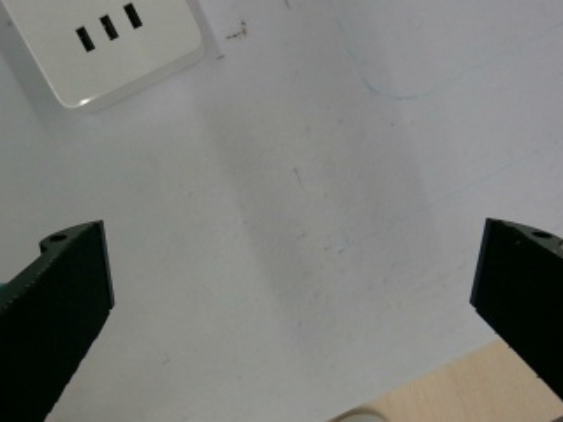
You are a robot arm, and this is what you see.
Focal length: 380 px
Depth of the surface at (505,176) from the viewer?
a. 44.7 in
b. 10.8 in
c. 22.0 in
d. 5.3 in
b
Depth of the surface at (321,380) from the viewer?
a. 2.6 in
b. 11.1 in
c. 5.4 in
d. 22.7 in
b
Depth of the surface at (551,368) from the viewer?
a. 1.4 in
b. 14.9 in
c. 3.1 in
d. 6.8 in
c
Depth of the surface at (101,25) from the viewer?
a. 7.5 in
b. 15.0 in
a
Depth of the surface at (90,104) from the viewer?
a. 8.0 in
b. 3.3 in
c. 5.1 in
a
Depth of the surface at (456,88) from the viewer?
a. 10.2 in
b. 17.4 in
a
